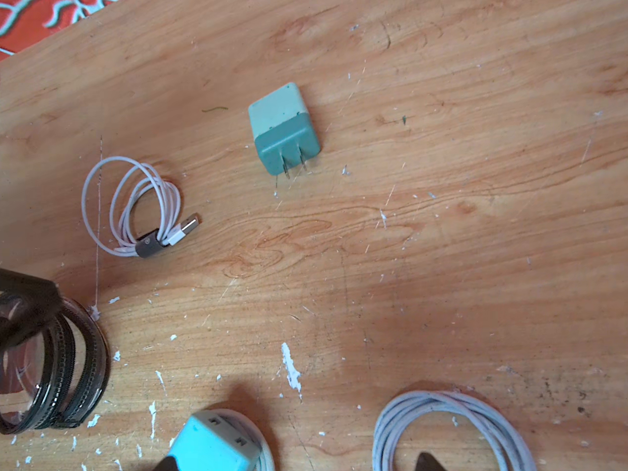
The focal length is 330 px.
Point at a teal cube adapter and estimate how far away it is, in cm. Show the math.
Location: (284, 134)
Opposite edges: (267, 95), (296, 165)
Size in the image = √((296 − 267)² + (165 − 95)²) = 76 px
True size ≈ 5.1 cm
Depth = focal length × true size / size in the image = 330 × 5.1 / 76 = 22.1 cm
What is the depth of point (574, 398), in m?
0.15
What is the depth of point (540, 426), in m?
0.15
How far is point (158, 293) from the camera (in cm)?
25.2
